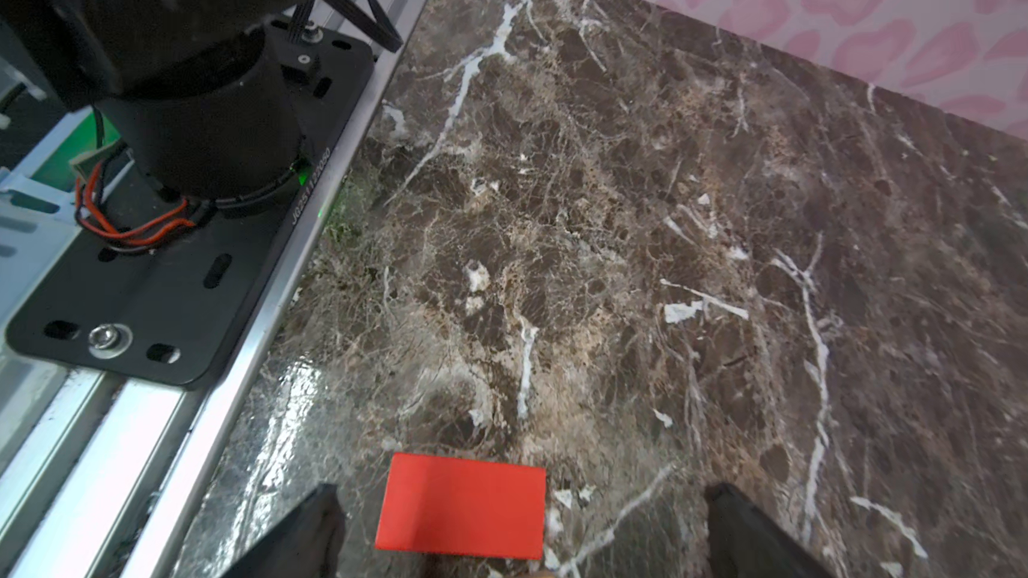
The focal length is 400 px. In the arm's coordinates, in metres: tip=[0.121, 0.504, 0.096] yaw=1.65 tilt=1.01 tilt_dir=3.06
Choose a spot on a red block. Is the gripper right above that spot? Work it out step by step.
Red block: at (462, 505)
Going straight down, the gripper lands at: (481, 515)
Gap right in the picture: about -0.007 m
Gap up in the picture: about 0.004 m
Picture right, in the arm's axes = (cos(yaw), sin(yaw)) = (cos(1.65), sin(1.65)) = (-0.079, 0.997)
Picture up, in the arm's axes = (-sin(yaw), cos(yaw)) = (-0.997, -0.079)
Move = gap right * picture right + gap up * picture up = -0.007 * (-0.079, 0.997) + 0.004 * (-0.997, -0.079) = (-0.003, -0.007) m
Target = tip + move = (0.121, 0.504) + (-0.003, -0.007) = (0.118, 0.497) m
Length of the move = sqrt((-0.003)^2 + (-0.007)^2) = 0.008 m
Lined up (within 0.02 m)? 0.008 < 0.02, so yes
